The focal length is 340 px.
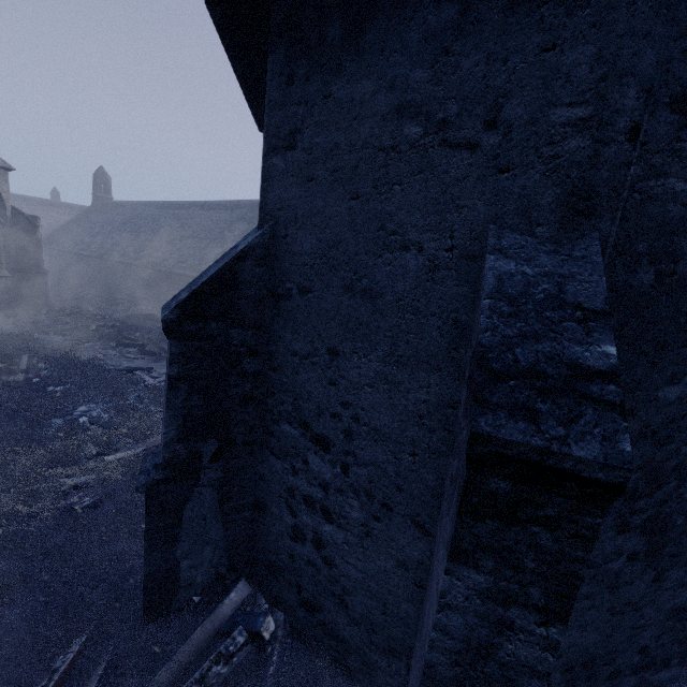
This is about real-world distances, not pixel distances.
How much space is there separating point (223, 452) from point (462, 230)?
137 inches

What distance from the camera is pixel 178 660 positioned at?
3.68m

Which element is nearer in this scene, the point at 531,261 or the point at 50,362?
the point at 531,261

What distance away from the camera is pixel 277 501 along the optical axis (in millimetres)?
4223

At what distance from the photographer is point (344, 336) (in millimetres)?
3357

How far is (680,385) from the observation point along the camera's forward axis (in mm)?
2869

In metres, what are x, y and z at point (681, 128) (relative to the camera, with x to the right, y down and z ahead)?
(2.22, -1.42, 2.26)

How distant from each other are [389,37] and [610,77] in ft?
5.46

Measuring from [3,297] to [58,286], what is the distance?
16.3 meters

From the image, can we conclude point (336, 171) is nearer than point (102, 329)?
Yes

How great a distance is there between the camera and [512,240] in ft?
7.75

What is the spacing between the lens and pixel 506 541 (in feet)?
5.91

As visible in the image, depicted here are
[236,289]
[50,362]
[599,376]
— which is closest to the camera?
[599,376]

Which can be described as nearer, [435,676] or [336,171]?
[435,676]

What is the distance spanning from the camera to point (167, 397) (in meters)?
3.58

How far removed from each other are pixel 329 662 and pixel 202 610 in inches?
68.6

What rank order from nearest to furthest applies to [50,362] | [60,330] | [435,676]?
[435,676], [50,362], [60,330]

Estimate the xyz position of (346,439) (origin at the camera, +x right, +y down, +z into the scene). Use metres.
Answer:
(0.03, 0.98, 3.49)

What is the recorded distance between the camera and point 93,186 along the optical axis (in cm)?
4297

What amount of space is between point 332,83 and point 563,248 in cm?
247

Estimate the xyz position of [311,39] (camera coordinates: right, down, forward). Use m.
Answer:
(-0.29, -2.82, 3.18)

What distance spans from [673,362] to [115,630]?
21.0 ft

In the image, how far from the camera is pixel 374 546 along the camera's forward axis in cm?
344
